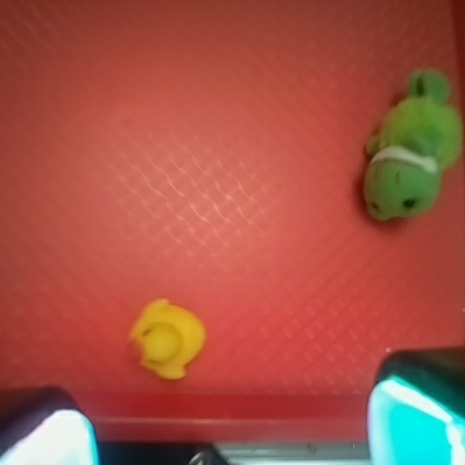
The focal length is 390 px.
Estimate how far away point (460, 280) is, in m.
0.212
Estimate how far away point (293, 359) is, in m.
0.197
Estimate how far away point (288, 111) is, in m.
0.208
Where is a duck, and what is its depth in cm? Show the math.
Pixel: (169, 336)
Edge pixels: (137, 320), (195, 357)
Size in the image = √((195 - 137)² + (357 - 320)²) = 69 px
Physical size ≈ 3.1 cm
Distance from the camera = focal length × physical size / size in the image = 390 × 3.1 / 69 = 17.5 cm
